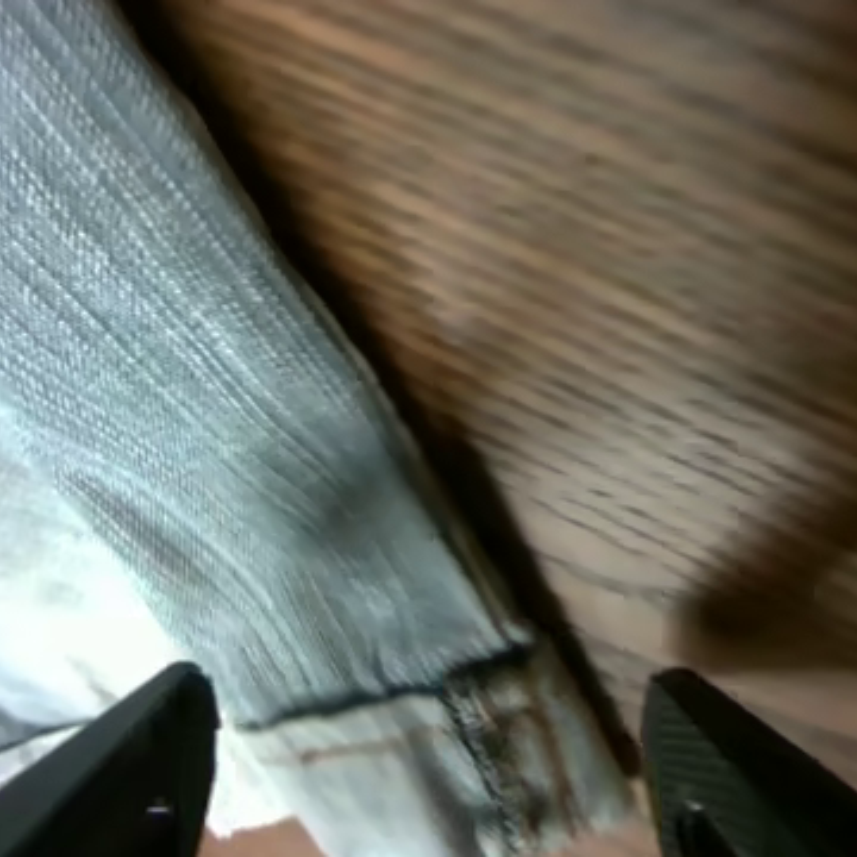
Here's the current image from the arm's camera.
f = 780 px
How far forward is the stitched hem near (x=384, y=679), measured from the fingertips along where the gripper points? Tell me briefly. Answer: About 16 millimetres.
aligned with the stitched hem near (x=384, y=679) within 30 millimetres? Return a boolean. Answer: true
